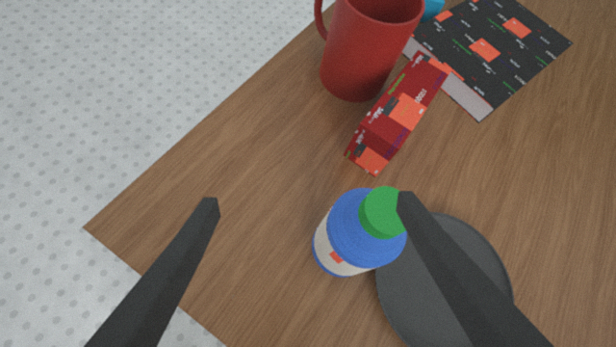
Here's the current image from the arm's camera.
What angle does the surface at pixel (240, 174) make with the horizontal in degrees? around 0 deg
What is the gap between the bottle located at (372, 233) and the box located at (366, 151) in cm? around 5.7cm
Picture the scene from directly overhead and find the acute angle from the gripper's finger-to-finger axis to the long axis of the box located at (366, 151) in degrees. around 53 deg
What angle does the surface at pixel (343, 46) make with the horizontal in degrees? around 90 deg
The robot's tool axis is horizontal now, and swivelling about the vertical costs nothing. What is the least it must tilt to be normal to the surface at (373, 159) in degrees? around 0 deg
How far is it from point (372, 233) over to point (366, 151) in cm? around 13.1cm
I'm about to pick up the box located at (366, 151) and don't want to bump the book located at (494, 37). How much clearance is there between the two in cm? around 4.4cm
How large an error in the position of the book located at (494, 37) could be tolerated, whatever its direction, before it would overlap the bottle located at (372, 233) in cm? around 21.9cm
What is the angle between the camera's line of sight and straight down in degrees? around 26 deg
